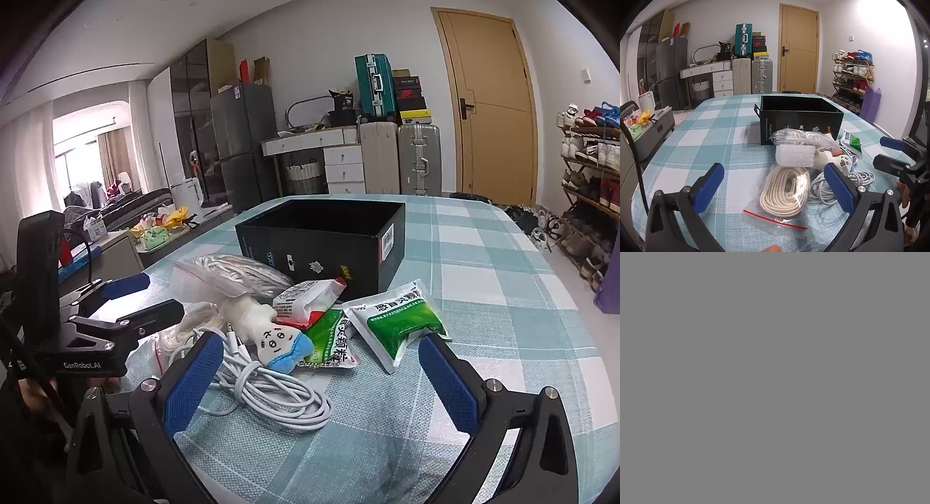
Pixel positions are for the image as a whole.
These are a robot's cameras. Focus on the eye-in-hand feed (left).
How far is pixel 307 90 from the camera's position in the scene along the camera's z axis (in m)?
1.966

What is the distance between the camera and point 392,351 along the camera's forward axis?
0.517 ft

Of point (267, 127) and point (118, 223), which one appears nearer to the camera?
point (118, 223)

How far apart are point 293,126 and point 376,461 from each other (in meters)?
2.691

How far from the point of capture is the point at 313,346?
165mm

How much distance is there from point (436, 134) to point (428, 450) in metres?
1.917

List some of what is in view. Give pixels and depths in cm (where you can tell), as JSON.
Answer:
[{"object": "small plush toy", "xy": [279, 341], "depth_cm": 15.9}, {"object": "open black box", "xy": [322, 236], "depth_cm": 20.9}, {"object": "white cable", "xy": [272, 391]}]

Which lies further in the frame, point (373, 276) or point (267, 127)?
point (267, 127)

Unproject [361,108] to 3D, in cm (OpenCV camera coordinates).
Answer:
(33.8, -136.3, 166.6)

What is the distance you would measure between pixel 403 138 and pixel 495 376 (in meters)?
1.876

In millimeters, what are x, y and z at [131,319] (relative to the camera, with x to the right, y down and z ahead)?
(-123, 32, 115)

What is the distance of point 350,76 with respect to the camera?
173.7 centimetres

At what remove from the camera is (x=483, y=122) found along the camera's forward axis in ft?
4.970

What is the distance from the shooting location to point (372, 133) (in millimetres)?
1647

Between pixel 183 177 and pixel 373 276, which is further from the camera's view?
pixel 183 177

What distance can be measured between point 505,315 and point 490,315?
19 millimetres

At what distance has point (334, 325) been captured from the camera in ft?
0.615

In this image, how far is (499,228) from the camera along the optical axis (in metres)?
0.356
